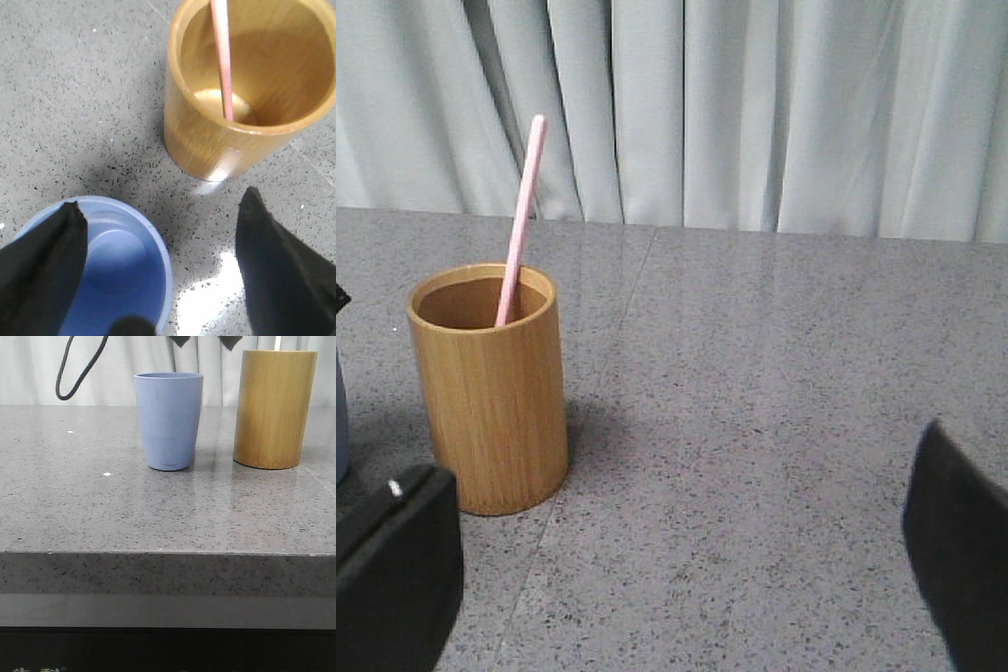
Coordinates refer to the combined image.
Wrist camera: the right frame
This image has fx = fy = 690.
Input: From the fingertips, how far forward (along the gripper axis) is the tan bamboo holder seen at (x=491, y=385), in cm? Use a full sentence.
Output: The forward distance from the fingertips along the approach axis to the tan bamboo holder seen at (x=491, y=385) is 23.3 cm.
Input: Is the tan bamboo holder seen at (x=491, y=385) to your left, gripper-wise? (yes/no)
Output: Yes
